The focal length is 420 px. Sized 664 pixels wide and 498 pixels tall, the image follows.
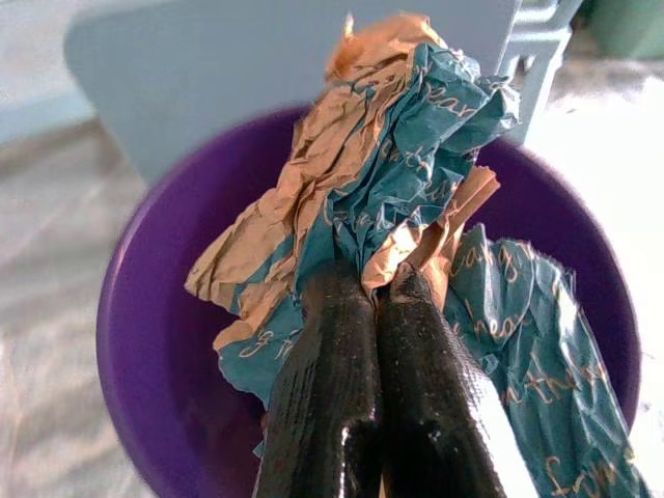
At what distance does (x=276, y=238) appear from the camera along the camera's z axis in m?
0.129

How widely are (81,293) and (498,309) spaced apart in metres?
0.963

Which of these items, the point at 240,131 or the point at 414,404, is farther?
the point at 240,131

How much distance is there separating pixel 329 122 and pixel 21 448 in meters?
0.898

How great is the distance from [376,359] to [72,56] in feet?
1.127

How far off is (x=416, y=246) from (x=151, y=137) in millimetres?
326

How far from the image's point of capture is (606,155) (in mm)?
1062

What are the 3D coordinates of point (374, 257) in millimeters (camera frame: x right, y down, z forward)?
(9, 1, 94)

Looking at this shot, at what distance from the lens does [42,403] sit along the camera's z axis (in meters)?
0.770

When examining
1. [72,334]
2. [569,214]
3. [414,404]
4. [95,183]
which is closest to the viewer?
[414,404]

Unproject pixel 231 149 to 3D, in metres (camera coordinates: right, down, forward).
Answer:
(-0.068, -0.067, 0.278)

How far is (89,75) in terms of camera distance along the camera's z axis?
31.2cm

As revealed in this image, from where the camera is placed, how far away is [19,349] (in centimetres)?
82.5

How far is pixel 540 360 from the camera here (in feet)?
0.367

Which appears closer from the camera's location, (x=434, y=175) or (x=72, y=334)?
(x=434, y=175)

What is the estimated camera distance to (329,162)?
0.117m

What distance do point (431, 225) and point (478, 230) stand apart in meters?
0.015

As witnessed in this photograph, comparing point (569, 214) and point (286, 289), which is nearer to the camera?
point (286, 289)

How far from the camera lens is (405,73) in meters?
0.113

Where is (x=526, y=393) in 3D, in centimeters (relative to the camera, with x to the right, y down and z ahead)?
(4.9, 3.6, 10.7)

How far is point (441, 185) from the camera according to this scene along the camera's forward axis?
11.4cm

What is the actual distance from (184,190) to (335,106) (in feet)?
0.549

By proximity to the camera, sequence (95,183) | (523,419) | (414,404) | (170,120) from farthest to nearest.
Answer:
1. (95,183)
2. (170,120)
3. (523,419)
4. (414,404)
